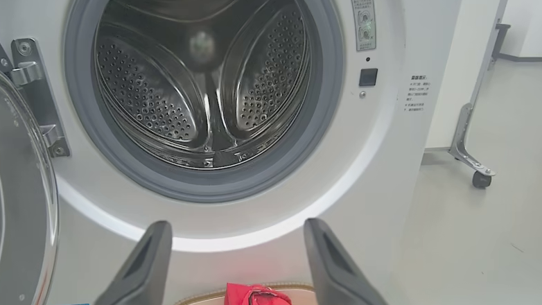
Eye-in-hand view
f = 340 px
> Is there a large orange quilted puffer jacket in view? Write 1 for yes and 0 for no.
0
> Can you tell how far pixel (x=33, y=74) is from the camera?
Depth: 13.1 inches.
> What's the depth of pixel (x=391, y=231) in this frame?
21.1 inches or so.
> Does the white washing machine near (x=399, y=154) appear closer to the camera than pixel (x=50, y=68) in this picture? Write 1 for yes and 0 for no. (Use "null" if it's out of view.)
0
